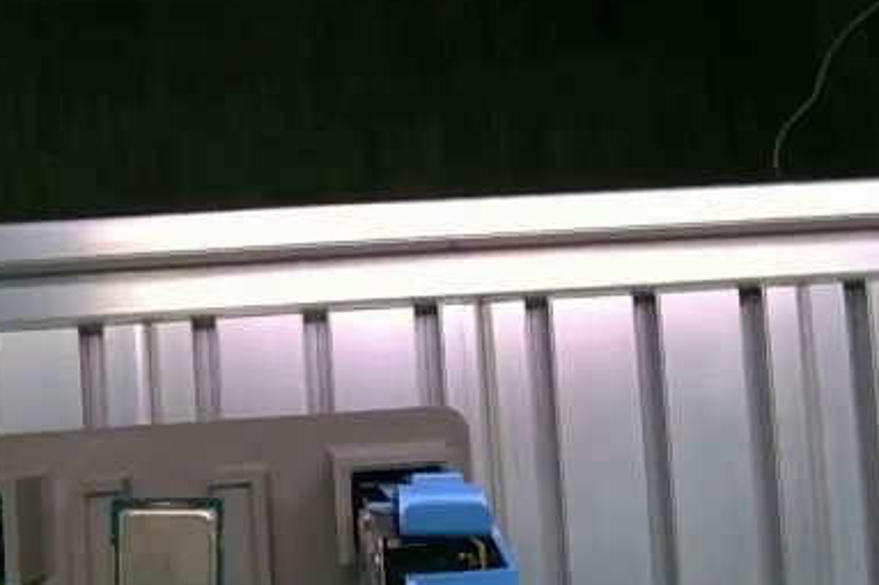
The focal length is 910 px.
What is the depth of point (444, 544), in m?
0.169
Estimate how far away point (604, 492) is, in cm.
32.4
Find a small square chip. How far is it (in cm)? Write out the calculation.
Position in the image: (168, 537)
Endpoints: (115, 555), (221, 555)
Size in pixels = 221 − 115 = 106 px
Real size ≈ 3.4 cm
Distance from the camera = focal length × real size ÷ size in pixels = 910 × 3.4 ÷ 106 = 29.2 cm
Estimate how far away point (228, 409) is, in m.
0.319
